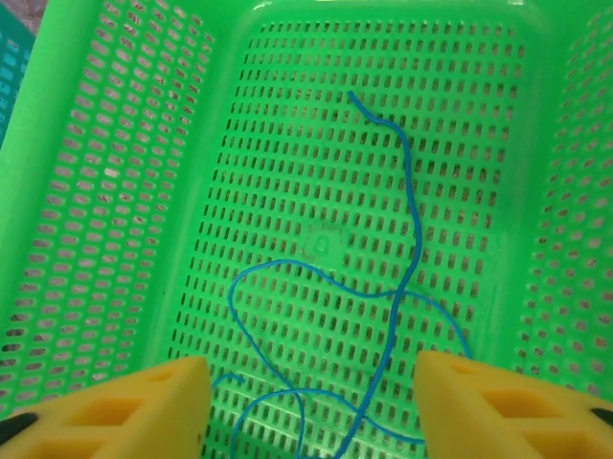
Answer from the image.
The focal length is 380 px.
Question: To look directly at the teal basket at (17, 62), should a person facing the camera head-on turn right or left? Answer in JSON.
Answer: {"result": "right"}

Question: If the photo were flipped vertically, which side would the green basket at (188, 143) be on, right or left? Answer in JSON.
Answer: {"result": "left"}

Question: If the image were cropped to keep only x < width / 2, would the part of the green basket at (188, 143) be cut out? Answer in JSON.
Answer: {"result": "no"}

